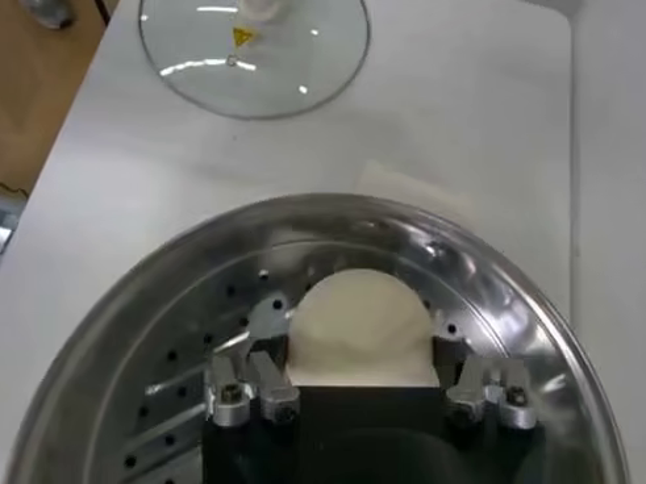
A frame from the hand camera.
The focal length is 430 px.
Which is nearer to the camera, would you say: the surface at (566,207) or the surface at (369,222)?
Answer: surface at (369,222)
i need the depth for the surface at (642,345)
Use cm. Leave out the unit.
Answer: 38.0
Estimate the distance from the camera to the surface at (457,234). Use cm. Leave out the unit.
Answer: 25.6
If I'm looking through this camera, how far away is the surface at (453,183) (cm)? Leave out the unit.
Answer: 50.9
